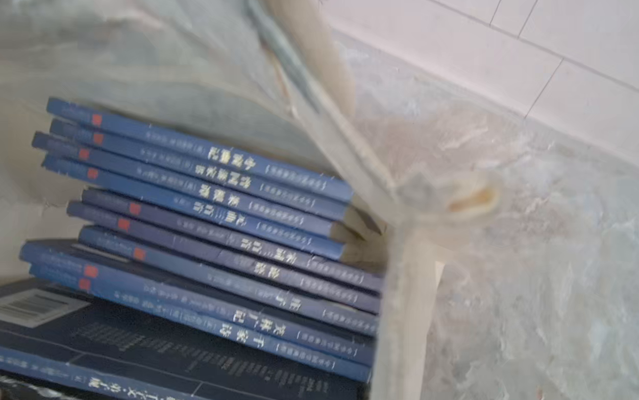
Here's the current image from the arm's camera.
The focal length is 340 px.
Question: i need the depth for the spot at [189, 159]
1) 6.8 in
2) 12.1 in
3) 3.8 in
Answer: 1)

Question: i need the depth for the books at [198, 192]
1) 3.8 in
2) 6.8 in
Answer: 2)

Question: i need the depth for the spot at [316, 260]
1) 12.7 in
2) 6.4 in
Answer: 2)

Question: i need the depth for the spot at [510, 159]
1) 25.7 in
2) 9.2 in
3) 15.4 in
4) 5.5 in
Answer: 3)

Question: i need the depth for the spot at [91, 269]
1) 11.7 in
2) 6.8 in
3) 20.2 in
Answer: 2)

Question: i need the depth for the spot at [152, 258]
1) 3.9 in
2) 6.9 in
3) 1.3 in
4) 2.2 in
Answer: 2)

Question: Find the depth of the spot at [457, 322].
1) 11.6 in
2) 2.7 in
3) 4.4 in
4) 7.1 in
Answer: 1)

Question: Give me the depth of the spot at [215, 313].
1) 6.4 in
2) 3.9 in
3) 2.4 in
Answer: 1)

